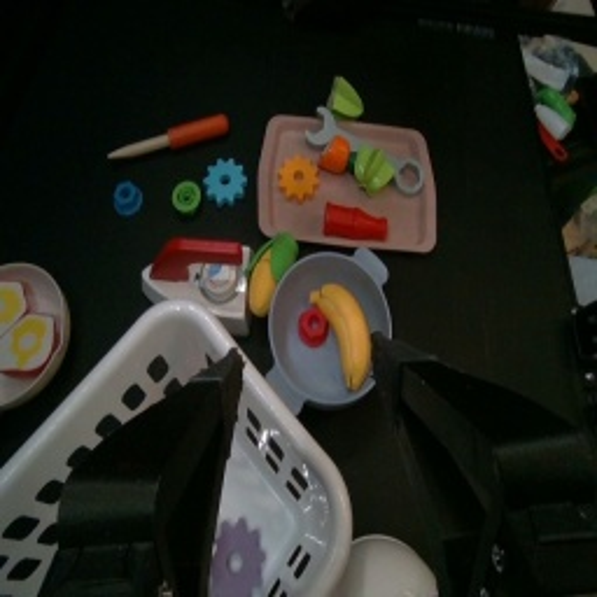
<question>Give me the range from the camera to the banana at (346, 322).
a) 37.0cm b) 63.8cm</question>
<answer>a)</answer>
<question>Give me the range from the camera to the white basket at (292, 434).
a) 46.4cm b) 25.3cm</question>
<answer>b)</answer>
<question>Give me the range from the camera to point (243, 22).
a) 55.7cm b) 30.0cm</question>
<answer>a)</answer>
